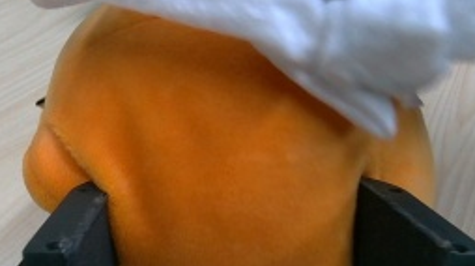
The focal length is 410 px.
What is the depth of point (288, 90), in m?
0.07
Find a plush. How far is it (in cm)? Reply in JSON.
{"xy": [227, 162], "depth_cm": 7.7}
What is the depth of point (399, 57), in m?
0.06
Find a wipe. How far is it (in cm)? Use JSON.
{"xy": [432, 10], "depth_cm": 5.8}
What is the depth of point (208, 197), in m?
0.08
